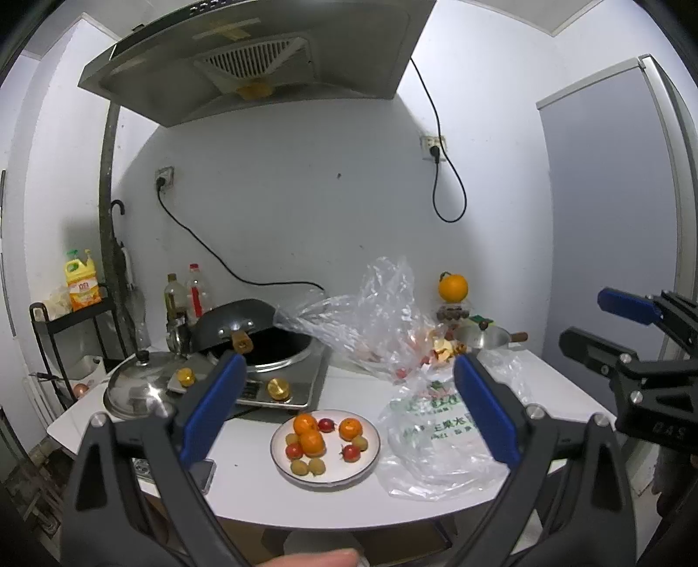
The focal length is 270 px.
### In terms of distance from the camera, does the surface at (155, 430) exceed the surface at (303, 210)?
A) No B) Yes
A

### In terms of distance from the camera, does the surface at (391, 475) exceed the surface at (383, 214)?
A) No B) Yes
A

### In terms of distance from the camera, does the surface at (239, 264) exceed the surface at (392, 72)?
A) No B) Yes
B

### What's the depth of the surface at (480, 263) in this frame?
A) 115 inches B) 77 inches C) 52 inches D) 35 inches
D

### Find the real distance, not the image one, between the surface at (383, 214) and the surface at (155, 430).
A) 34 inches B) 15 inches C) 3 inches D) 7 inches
A

